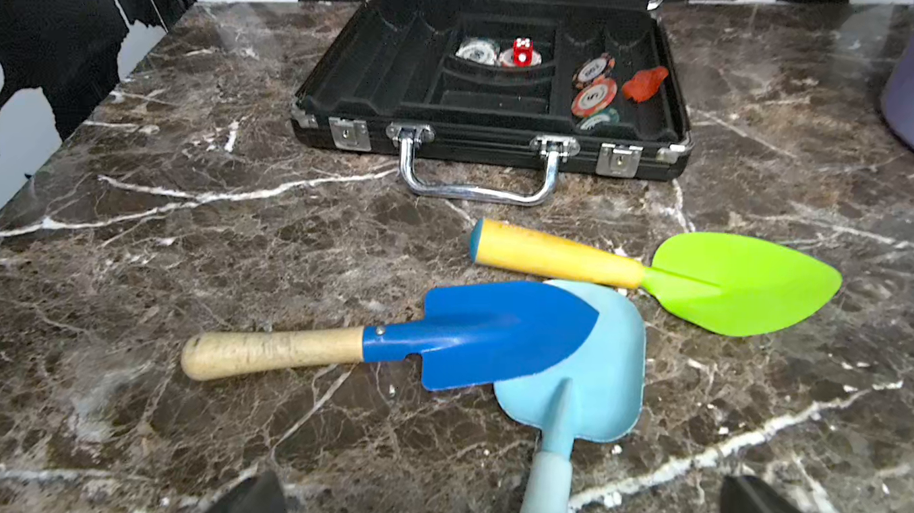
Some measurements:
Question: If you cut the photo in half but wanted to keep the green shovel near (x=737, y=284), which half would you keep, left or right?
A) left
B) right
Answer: B

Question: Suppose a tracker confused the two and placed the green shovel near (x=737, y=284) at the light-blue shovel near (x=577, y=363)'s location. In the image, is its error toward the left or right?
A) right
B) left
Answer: B

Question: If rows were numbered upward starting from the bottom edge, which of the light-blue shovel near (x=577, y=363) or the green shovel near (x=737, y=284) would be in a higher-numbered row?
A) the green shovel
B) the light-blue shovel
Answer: A

